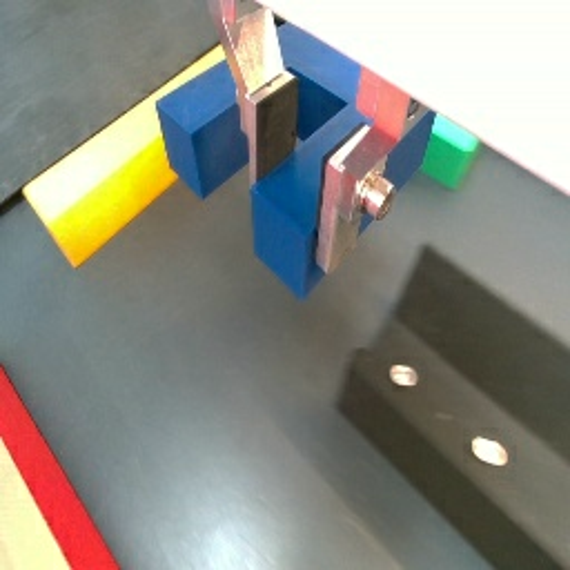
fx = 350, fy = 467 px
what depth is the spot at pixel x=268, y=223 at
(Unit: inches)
6.0
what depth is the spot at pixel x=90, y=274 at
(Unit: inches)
9.8
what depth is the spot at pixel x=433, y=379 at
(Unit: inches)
7.9
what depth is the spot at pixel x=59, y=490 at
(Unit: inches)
6.5
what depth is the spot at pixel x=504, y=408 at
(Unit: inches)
7.6
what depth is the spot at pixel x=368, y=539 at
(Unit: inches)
6.8
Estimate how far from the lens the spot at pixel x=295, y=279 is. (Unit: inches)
6.1
